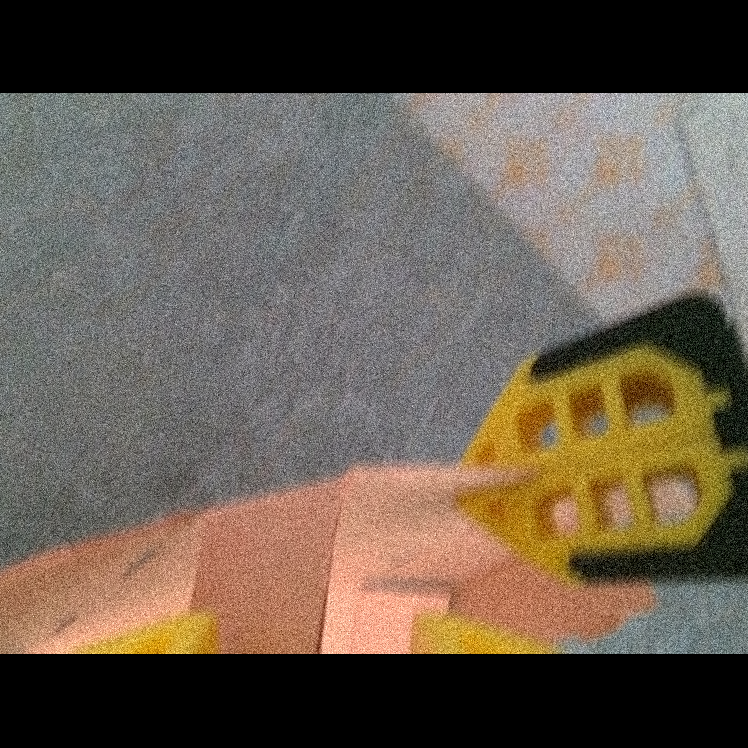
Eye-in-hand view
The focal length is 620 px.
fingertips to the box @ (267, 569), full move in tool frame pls In the end effector's own frame, reaching the box @ (267, 569) takes a move of 0.3 inches to the left, 0.3 inches up and 0.2 inches forward.
